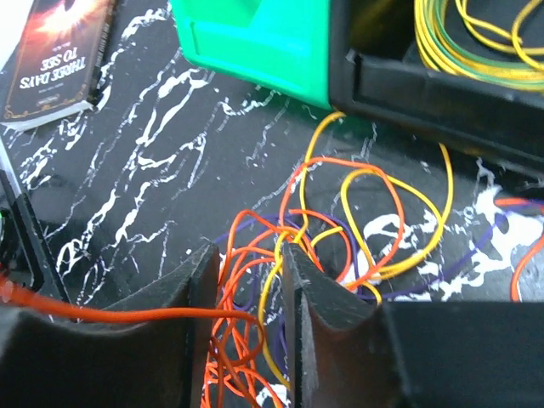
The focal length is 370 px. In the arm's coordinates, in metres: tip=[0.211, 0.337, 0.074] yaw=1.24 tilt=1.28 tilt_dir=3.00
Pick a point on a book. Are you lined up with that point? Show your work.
Book: at (63, 42)
Spot straight below the gripper: (311, 272)
Gap right in the image ~ -0.277 m
Gap up in the image ~ 0.283 m
Image right, in the arm's axes = (cos(yaw), sin(yaw)) = (cos(1.24), sin(1.24)) = (0.325, 0.946)
Image up, in the arm's axes = (-sin(yaw), cos(yaw)) = (-0.946, 0.325)
Move = gap right * image right + gap up * image up = -0.277 * (0.325, 0.946) + 0.283 * (-0.946, 0.325) = (-0.358, -0.170) m
Target = tip + move = (0.211, 0.337) + (-0.358, -0.170) = (-0.147, 0.167) m
Distance to move = sqrt((-0.358)**2 + (-0.170)**2) = 0.396 m
Lined up (within 0.02 m)? 0.396 >= 0.02, so no
